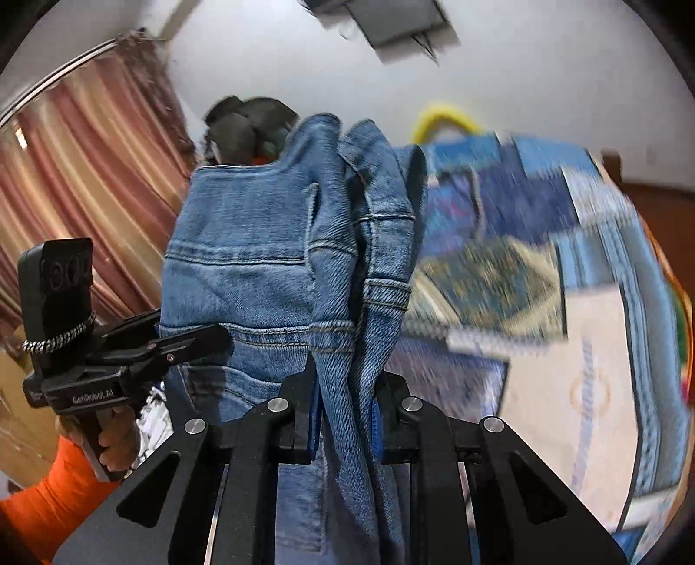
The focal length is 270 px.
### Estimate the distance that separates the spot at pixel (321, 71) and the patterned bedding at (543, 261). [cm] Roughly is fine.
Roughly 147 centimeters in a straight line.

### Need depth of the spot at pixel (138, 376) from the camera. [cm] Roughly is fine.
Somewhere near 11 centimeters.

### Can you see whether the patterned bedding at (543, 261) or the spot at pixel (384, 70) is farther from the camera?
The spot at pixel (384, 70), I'd say.

